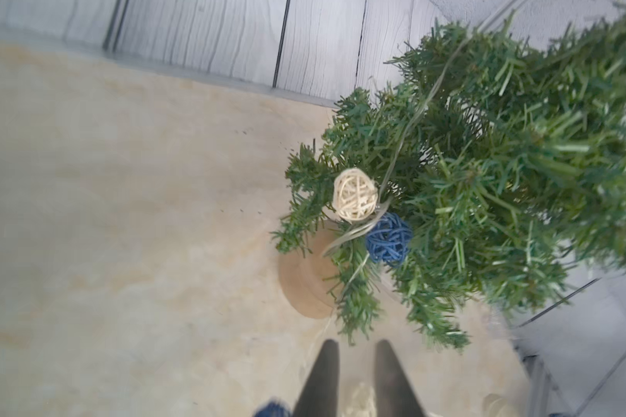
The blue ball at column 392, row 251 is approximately two centimetres in width.
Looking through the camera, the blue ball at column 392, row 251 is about fourteen centimetres away.
